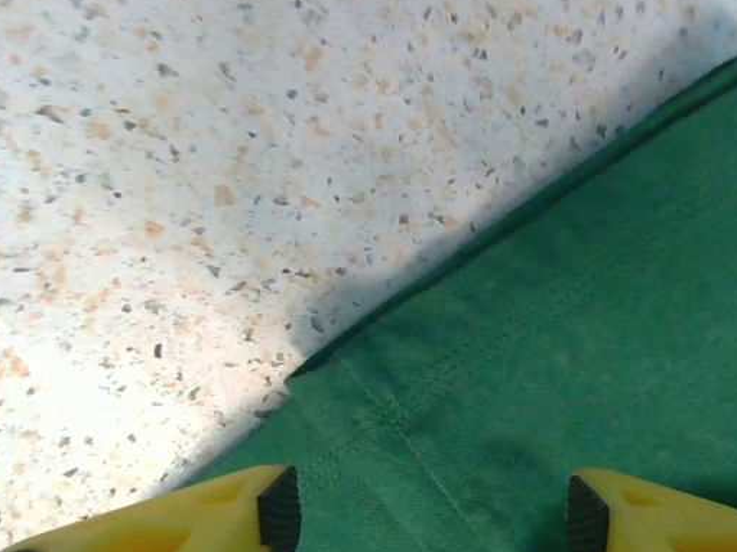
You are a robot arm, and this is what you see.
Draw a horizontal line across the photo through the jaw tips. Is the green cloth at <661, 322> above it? Yep.
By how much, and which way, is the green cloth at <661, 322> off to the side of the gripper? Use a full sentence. The off-center distance of the green cloth at <661, 322> from the gripper centerline is 5.8 cm right.
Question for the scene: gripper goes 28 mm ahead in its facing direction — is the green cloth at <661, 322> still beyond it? Yep
